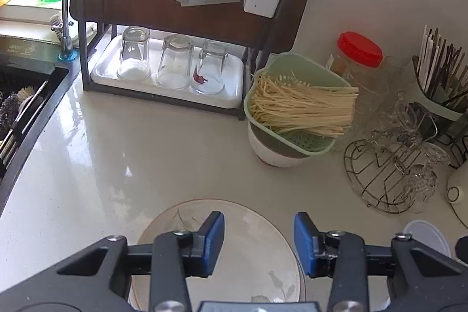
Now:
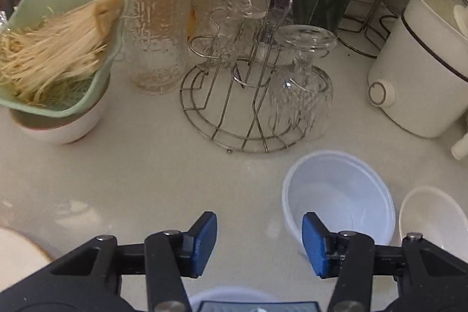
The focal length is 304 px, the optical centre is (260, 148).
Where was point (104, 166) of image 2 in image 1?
[295, 190]
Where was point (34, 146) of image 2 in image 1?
[243, 158]
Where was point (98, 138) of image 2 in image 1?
[291, 170]
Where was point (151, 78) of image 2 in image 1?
hidden
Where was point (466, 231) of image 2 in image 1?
out of view
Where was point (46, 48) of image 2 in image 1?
[305, 108]
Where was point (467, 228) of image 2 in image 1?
out of view
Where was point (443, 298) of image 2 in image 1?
on the gripper
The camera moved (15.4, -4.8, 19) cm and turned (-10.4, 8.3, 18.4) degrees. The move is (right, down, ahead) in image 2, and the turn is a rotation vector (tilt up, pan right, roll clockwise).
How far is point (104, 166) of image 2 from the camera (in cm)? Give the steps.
Same point in image 1: (295, 190)
Lens distortion: too large to triangulate
Depth by eye: about 28.7 cm
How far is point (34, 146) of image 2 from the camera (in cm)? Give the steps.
Same point in image 1: (243, 158)
Lens distortion: too large to triangulate
Depth by eye: about 27.5 cm
